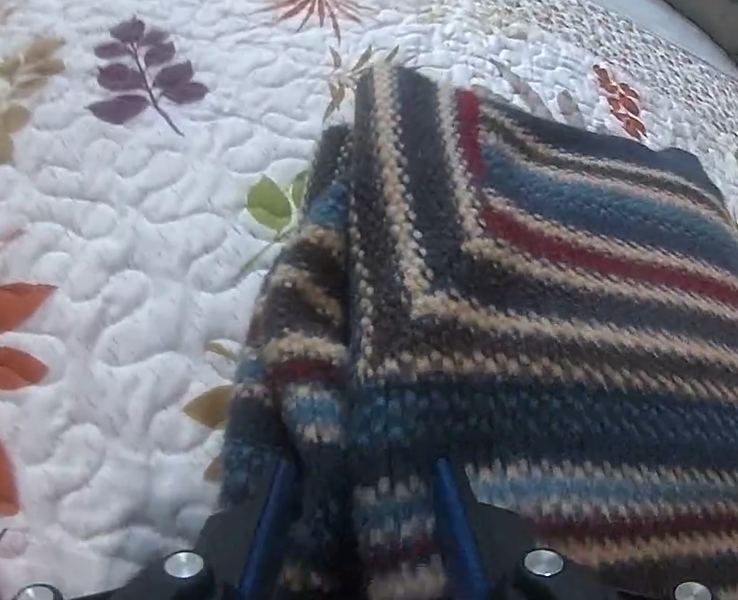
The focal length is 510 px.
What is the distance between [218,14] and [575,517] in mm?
325

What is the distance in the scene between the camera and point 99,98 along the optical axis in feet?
0.716

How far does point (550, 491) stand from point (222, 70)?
0.845ft

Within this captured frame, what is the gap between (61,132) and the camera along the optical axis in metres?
0.202

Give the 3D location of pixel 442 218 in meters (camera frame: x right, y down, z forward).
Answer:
(0.023, -0.025, 0.156)

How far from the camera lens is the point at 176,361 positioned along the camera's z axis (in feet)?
0.593

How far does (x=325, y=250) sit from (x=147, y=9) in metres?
0.231

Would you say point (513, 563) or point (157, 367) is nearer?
point (513, 563)

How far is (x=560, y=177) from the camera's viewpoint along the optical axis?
0.655ft

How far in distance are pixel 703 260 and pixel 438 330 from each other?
136 mm

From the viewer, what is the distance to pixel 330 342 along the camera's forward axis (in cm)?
14.4

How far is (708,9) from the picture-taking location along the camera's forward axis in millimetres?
599

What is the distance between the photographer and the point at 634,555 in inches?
4.83

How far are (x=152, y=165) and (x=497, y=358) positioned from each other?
0.568ft

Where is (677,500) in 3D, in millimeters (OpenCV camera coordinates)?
(100, 63, 133)

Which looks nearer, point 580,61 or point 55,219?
point 55,219

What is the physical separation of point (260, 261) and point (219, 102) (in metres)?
0.099

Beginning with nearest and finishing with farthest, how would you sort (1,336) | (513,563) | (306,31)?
(513,563) < (1,336) < (306,31)

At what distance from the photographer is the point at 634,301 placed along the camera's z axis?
0.164m

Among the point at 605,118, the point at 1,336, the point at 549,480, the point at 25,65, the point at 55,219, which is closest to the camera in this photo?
the point at 549,480

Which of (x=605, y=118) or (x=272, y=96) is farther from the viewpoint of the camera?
(x=605, y=118)

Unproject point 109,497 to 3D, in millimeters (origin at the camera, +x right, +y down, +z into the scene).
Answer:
(-91, 67, 151)

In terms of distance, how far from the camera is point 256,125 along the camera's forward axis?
0.808ft
